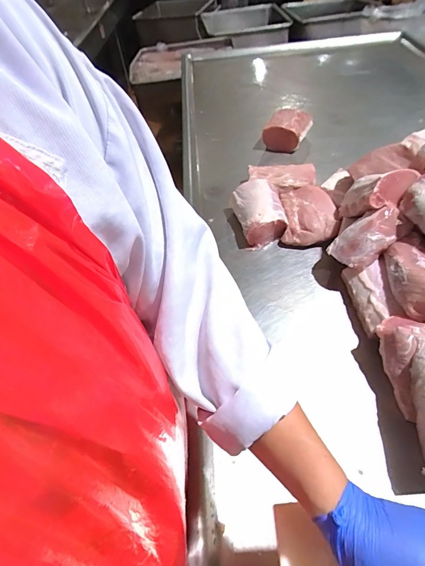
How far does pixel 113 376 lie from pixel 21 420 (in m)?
0.06

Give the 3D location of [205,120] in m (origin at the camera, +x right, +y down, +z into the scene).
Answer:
(-0.026, -0.635, 1.295)

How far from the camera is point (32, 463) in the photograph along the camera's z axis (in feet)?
0.60

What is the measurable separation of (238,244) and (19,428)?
2.247 ft

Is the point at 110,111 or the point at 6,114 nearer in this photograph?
the point at 6,114

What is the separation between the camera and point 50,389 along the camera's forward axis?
7.47 inches

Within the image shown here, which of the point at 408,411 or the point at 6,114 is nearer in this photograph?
the point at 6,114

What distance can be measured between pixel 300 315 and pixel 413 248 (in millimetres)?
245

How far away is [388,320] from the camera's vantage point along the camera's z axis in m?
0.58

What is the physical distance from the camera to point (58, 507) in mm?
197

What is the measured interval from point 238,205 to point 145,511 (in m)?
0.69

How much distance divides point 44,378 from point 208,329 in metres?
0.15

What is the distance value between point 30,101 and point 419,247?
673 mm

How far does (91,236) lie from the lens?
0.634 ft

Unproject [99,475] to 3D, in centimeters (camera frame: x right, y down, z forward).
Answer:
(-7.8, 13.2, 22.7)

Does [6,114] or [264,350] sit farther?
[264,350]

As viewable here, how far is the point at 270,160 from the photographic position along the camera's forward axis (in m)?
1.10

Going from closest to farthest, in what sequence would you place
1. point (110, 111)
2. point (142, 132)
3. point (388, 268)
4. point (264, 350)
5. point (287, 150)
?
point (110, 111) < point (142, 132) < point (264, 350) < point (388, 268) < point (287, 150)

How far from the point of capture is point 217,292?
0.33 m

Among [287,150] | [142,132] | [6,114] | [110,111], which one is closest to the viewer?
[6,114]

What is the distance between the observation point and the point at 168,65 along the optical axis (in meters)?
2.09

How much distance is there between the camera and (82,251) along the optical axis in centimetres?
18.9

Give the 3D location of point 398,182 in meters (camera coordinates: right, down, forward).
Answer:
(0.372, -0.200, 0.662)
